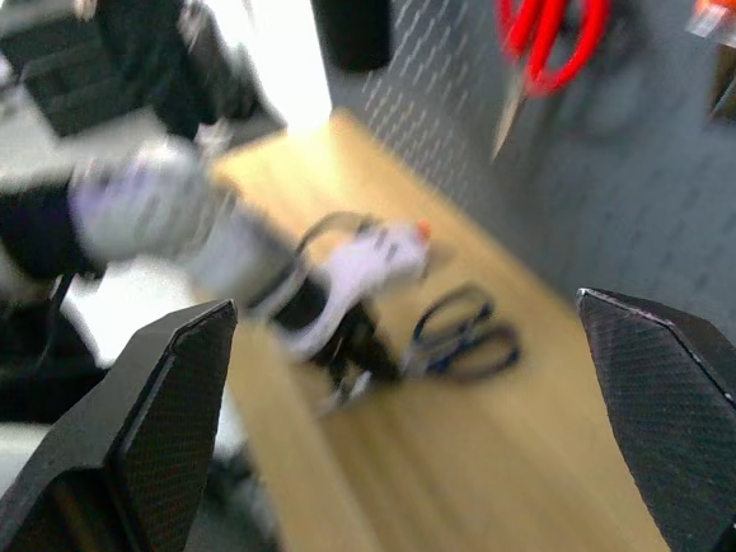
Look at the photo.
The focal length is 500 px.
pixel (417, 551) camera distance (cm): 32
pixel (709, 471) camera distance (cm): 7
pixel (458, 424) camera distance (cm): 37
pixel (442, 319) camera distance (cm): 44
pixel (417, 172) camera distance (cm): 60
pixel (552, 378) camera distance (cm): 39
